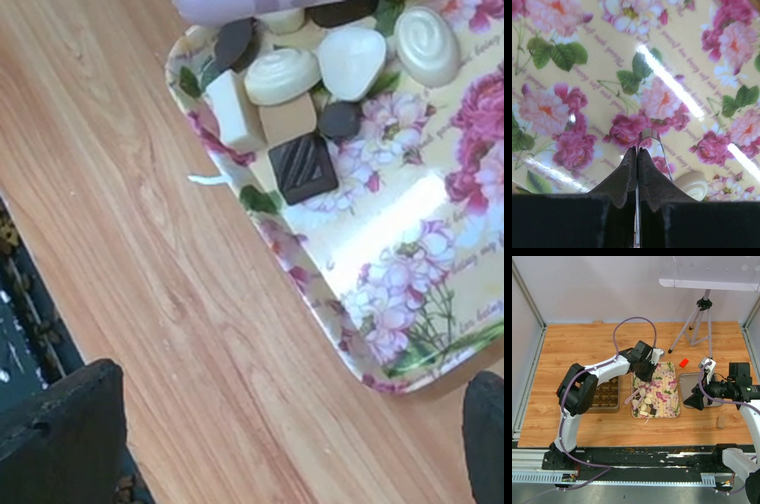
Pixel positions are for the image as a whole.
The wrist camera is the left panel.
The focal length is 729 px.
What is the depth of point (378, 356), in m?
0.322
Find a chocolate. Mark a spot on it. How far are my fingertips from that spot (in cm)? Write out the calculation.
Where the fingertips would meet: pixel (292, 381), depth ≈ 14.9 cm
Chocolate: pixel (351, 58), depth ≈ 32.9 cm
Forward = object depth - fingertip depth = 32.9 - 14.9 = 18.0 cm
Right of the fingertips ≈ 2.0 cm
Down from the fingertips ≈ -12.5 cm
Distance = √(forward² + right² + down²) = √(18.0² + 2.0² + (-12.5)²) = 22.0 cm
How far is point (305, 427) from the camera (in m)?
0.329
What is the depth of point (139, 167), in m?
0.379
